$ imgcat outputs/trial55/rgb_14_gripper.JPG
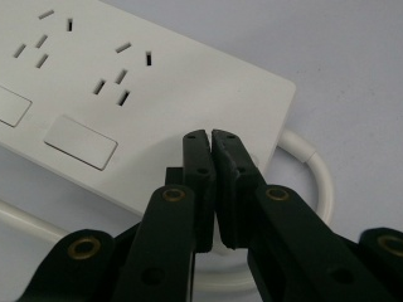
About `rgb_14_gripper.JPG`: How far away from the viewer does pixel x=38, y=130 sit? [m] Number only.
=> 0.12
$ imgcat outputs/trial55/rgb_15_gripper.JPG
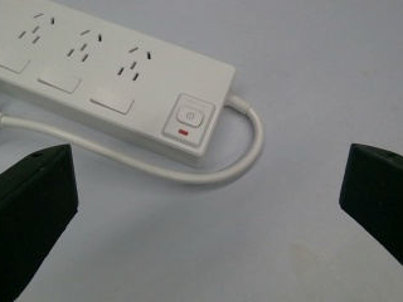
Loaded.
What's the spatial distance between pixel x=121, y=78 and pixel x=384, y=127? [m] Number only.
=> 0.23
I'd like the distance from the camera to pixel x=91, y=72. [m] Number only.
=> 0.21
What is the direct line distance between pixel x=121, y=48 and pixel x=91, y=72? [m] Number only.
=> 0.03
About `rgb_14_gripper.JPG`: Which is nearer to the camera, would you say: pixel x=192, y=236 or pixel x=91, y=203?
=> pixel x=192, y=236
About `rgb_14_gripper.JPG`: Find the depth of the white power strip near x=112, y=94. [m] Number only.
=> 0.12
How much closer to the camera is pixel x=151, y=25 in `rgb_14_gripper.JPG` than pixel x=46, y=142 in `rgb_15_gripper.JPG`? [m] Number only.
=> 0.07
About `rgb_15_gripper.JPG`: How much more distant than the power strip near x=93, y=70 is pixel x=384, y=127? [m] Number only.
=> 0.04
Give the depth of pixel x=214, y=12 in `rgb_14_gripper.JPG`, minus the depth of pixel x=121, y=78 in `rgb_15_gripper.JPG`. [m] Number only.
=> -0.04
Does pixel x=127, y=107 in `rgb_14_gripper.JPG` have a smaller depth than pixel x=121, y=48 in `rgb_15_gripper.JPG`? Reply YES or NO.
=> YES.
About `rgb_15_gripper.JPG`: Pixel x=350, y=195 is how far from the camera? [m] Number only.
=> 0.09
